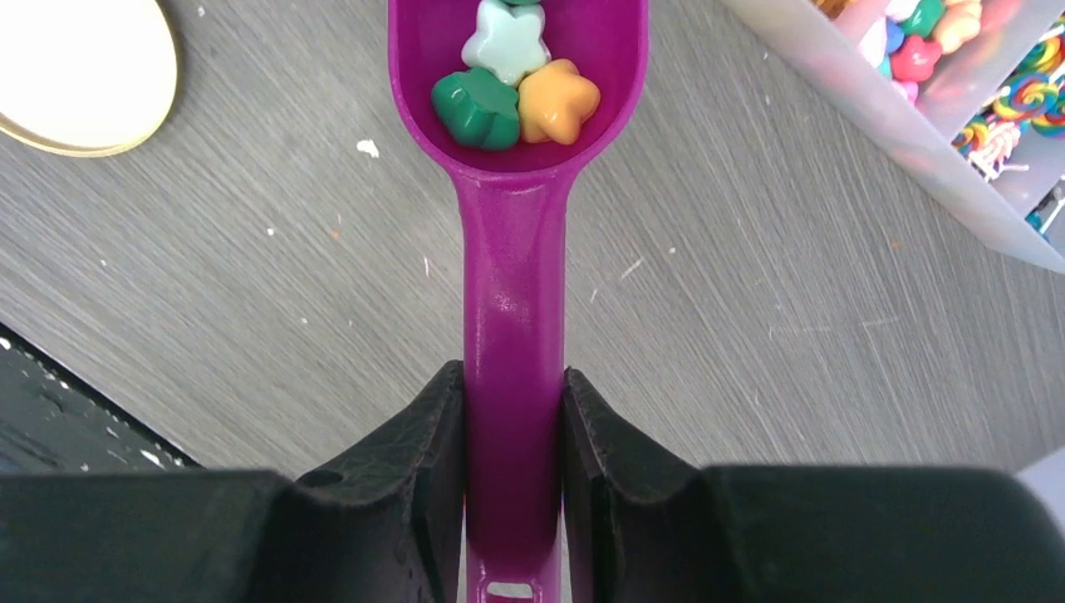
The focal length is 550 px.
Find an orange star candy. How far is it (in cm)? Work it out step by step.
Pixel: (556, 93)
Opposite edges: (519, 100), (598, 103)
Span in the image = sqrt((598 - 519)^2 + (103 - 100)^2) = 79 px
Actual span ≈ 1.8 cm
Depth = focal length * actual span / span in the image = 550 * 1.8 / 79 = 12.5 cm
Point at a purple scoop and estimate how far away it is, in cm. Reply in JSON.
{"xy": [511, 182], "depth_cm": 11.4}
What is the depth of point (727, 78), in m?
0.273
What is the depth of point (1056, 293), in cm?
37.8
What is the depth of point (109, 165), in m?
0.238
